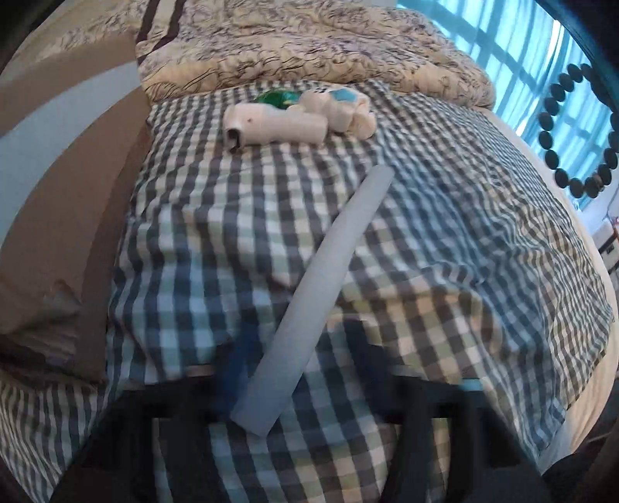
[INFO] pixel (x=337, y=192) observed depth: 172 millimeters
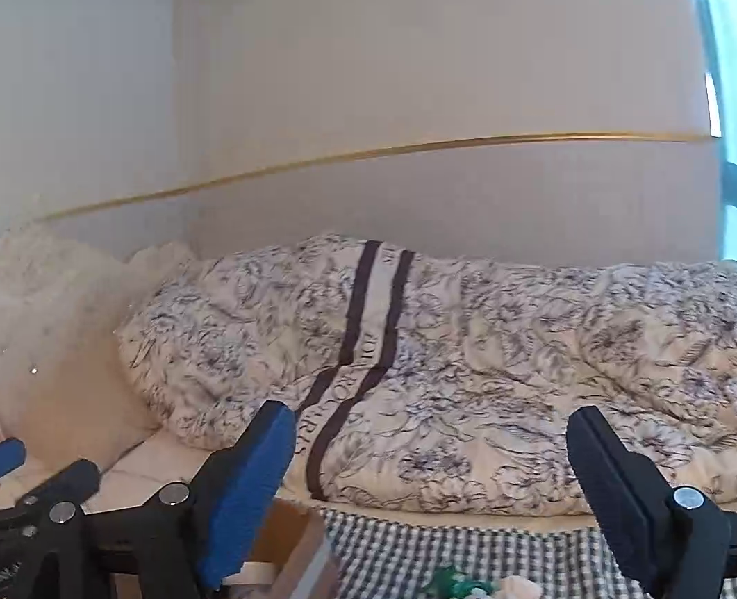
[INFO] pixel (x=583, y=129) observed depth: 1056 millimeters
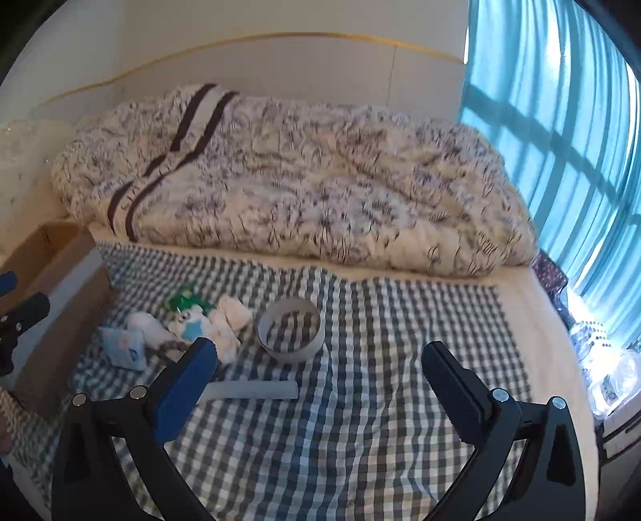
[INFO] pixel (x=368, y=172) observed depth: 519 millimeters
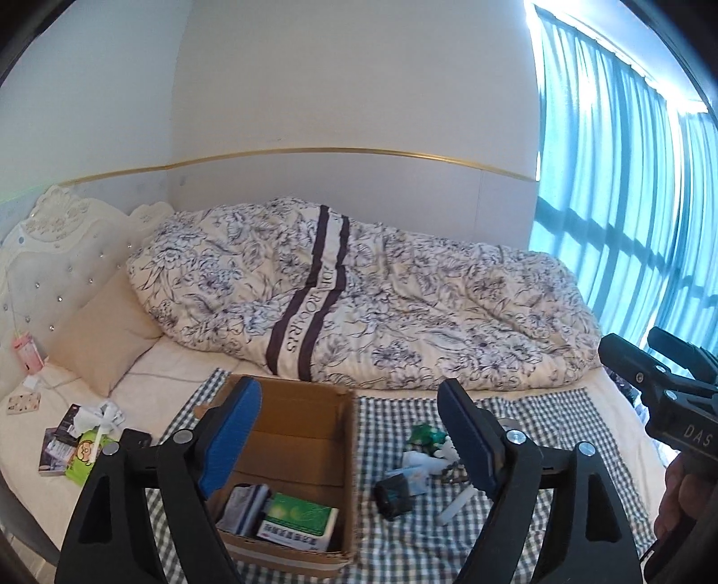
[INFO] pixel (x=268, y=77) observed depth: 998 millimeters
